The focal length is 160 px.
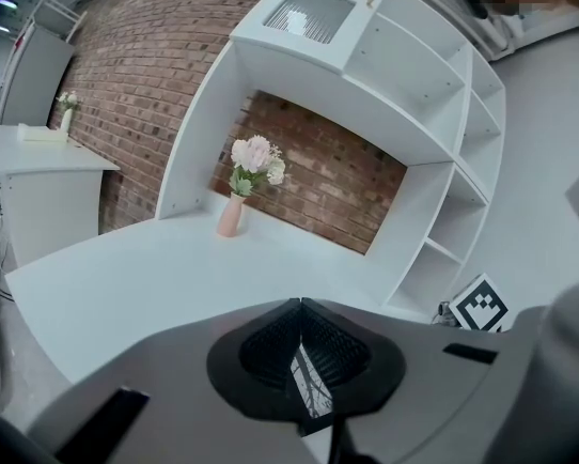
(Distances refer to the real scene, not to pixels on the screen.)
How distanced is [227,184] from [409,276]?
0.922m

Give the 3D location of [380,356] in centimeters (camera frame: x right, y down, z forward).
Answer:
(3.2, 4.6, 4.7)

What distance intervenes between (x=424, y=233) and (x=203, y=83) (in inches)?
27.78

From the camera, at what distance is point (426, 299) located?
51.3 centimetres

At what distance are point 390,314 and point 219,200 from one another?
70.8cm

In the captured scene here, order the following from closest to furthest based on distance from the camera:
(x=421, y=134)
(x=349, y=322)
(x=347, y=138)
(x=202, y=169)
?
(x=349, y=322)
(x=421, y=134)
(x=202, y=169)
(x=347, y=138)

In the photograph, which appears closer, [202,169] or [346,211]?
[202,169]

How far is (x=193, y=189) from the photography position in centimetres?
48.0

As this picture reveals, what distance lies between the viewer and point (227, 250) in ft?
1.346

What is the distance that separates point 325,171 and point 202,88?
50.7cm

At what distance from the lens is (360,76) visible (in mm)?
437

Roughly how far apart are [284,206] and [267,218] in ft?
0.349

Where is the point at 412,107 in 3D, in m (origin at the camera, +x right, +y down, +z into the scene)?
(0.526, -0.526, 0.465)

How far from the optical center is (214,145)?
1.524 ft

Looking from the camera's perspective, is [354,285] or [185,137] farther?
[354,285]

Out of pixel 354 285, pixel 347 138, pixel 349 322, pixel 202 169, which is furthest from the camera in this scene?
pixel 347 138

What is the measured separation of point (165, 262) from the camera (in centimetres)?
26.8

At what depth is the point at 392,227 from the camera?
533 mm

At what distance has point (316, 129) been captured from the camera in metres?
0.572

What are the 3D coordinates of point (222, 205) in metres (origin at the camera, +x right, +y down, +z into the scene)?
(-0.248, -0.094, 0.576)

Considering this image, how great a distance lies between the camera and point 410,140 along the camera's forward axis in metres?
0.368

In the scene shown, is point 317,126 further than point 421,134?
Yes

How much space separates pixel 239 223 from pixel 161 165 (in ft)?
1.602
